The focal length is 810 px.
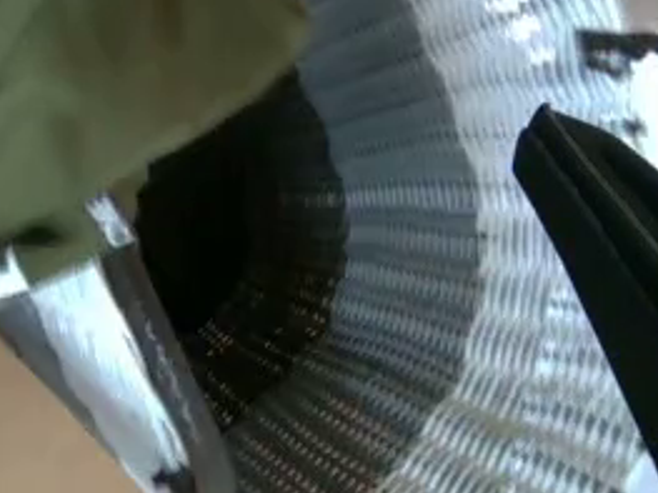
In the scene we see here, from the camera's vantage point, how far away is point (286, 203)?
2.383ft

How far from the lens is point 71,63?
0.238 m

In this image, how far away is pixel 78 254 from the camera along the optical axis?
0.249 meters

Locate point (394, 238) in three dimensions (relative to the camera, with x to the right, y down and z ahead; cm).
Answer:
(4.9, -0.7, 66.2)

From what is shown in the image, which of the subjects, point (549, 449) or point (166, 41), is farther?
point (549, 449)

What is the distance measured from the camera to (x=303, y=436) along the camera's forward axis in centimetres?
64.1

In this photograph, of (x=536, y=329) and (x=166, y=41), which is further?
(x=536, y=329)

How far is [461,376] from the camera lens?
58.4 centimetres

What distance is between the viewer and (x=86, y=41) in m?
0.239

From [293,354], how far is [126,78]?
1.595ft

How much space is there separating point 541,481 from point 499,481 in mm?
27

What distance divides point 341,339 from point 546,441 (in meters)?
0.210

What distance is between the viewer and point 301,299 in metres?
0.724

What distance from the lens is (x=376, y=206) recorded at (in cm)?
67.2

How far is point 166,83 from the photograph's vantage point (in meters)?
0.253

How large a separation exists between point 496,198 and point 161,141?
0.356 meters

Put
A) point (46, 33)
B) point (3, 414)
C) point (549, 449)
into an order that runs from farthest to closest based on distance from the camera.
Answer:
1. point (3, 414)
2. point (549, 449)
3. point (46, 33)

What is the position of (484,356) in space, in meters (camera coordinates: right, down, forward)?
(0.100, 0.072, 0.579)

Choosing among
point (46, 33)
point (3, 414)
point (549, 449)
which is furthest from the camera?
point (3, 414)

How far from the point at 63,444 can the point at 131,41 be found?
0.574m

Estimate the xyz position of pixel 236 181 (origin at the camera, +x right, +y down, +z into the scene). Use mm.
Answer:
(-84, -59, 737)

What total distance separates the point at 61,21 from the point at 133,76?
0.028 m

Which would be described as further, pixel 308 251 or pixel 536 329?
pixel 308 251
